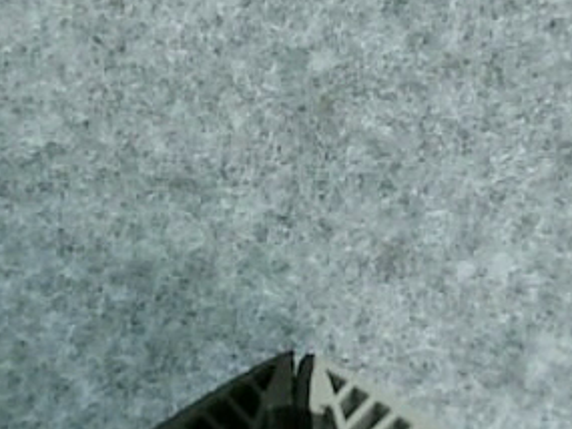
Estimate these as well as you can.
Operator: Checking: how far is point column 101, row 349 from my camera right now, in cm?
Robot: ~13.8 centimetres
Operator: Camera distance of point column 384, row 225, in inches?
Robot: ~5.6 inches
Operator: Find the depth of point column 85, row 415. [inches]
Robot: ~5.4 inches
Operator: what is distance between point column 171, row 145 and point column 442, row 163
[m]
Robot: ~0.042 metres
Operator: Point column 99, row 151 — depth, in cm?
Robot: ~14.2 centimetres
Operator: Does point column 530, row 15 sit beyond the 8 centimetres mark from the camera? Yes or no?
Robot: yes
